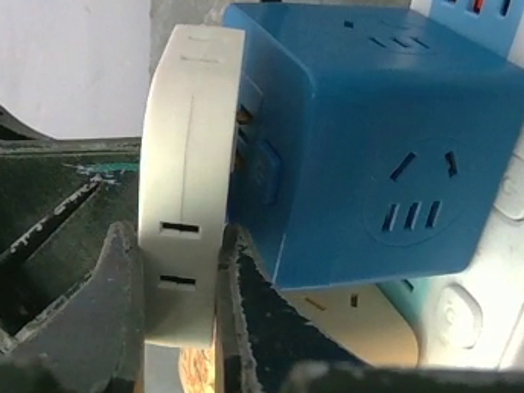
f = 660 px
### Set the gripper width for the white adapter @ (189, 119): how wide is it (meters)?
0.016 m.

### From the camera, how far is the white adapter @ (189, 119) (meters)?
0.118 m.

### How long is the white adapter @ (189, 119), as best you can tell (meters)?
0.065 m.

